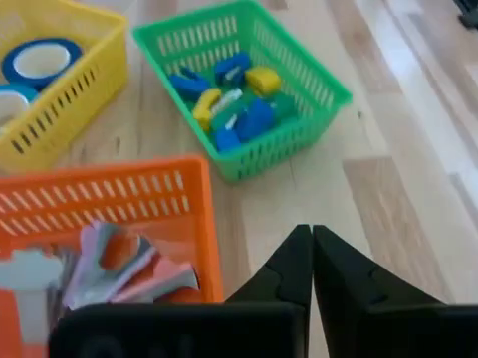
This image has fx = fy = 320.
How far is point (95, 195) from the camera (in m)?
0.199
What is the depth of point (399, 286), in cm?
6.5
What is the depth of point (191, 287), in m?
0.191
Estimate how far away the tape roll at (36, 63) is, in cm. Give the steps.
True size ≈ 6.0 cm
Opposite edges: (11, 82), (66, 39)
Size in pixels = sqrt((66 - 11)^2 + (82 - 39)^2) = 70 px
Distance = focal length * true size / size in pixels = 320 * 6.0 / 70 = 27.4 cm
